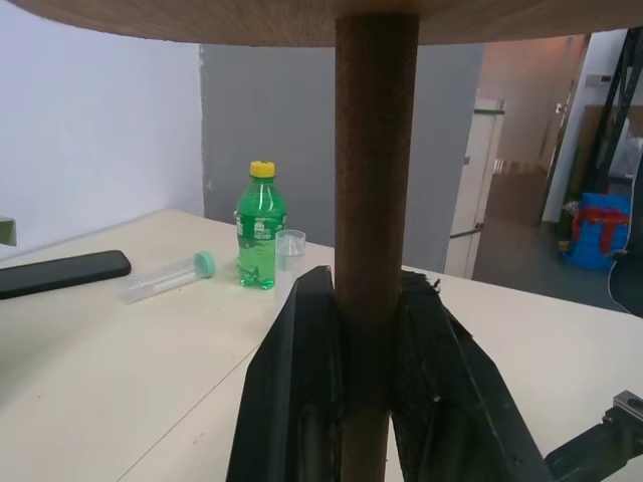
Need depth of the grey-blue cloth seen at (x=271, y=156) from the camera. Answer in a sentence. I can't spot any grey-blue cloth.
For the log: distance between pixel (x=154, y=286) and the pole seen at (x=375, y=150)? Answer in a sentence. The direct distance between pixel (x=154, y=286) and the pole seen at (x=375, y=150) works out to 48.3 cm.
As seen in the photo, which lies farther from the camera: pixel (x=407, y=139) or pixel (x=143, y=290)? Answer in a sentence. Of pixel (x=407, y=139) and pixel (x=143, y=290), the one farther from the camera is pixel (x=143, y=290).
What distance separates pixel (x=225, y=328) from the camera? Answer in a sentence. Pixel (x=225, y=328) is at a depth of 43.2 cm.
